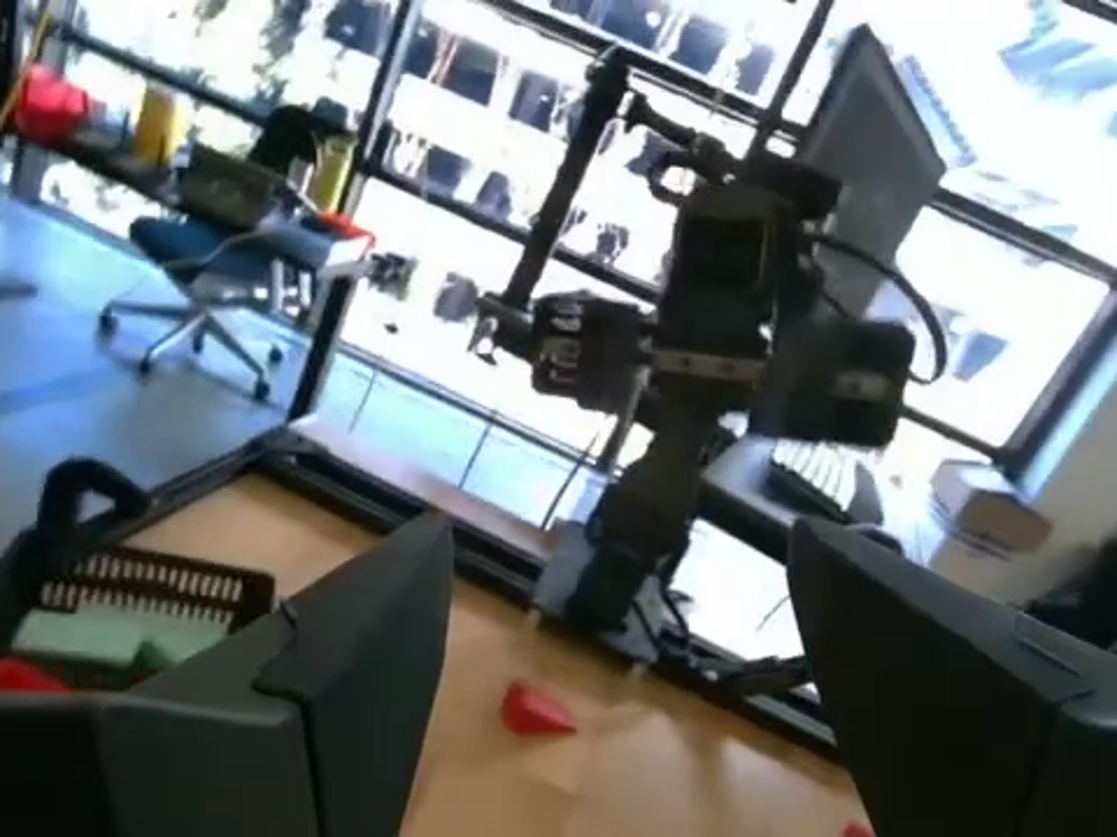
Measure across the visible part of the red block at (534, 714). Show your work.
Real span ≈ 5.7 cm
Endpoints: (503, 699), (568, 731)
Span in pixels = √((568 - 503)² + (731 - 699)²) = 72 px
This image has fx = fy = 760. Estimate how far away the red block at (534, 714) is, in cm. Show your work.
Depth = focal length × real span / span in pixels = 760 × 5.7 / 72 = 60.2 cm
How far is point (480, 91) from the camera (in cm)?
328.5
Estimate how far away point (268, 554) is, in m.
0.644
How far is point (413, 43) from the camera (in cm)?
327.9
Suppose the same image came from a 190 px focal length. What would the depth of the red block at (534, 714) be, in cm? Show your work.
Depth = focal length × real span / span in pixels = 190 × 5.7 / 72 = 15.0 cm
